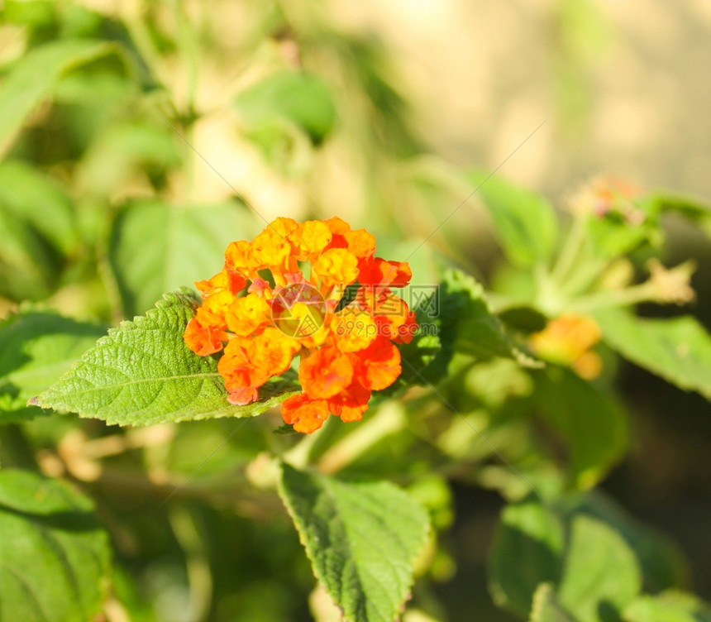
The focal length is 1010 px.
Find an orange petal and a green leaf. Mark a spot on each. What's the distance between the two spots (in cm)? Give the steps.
Orange petal: at (325, 372), depth ≈ 15.8 cm
Green leaf: at (152, 375), depth ≈ 16.1 cm
Gap across the image ≈ 2.8 cm
Depth gap = 16.1 - 15.8 = 0.3 cm
Distance = √(gap across the image² + depth gap²) = √(2.8² + 0.3²) = 2.8 cm
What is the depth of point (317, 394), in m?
0.157
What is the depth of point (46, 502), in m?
0.196
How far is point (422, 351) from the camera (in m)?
0.182
